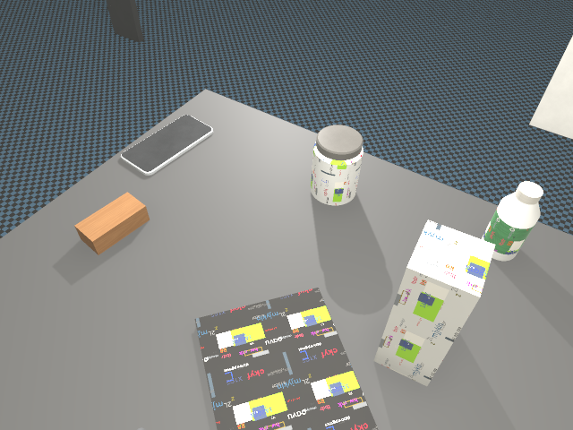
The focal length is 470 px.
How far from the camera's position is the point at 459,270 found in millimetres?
423

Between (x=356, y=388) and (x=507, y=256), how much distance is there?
0.300 m

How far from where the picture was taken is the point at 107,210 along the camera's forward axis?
682 millimetres

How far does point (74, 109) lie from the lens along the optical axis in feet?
7.009

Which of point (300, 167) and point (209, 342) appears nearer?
point (209, 342)

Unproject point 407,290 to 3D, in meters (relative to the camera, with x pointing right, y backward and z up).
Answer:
(0.115, -0.447, -0.072)

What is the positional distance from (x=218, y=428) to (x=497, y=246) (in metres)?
0.440

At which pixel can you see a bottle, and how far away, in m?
(514,220), 0.616 m

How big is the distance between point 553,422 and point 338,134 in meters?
0.443

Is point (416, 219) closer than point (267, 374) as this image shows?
No

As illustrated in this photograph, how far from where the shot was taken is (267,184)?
769 millimetres

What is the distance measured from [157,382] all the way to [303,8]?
2.771m

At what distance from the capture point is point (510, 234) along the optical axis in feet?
2.076

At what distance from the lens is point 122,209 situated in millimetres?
685

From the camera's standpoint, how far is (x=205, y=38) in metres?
2.610

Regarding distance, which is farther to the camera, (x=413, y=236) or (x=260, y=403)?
(x=413, y=236)

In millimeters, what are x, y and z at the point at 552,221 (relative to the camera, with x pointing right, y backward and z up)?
(980, -1731, -25)

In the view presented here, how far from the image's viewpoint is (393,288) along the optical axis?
2.095ft

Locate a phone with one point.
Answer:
(166, 144)
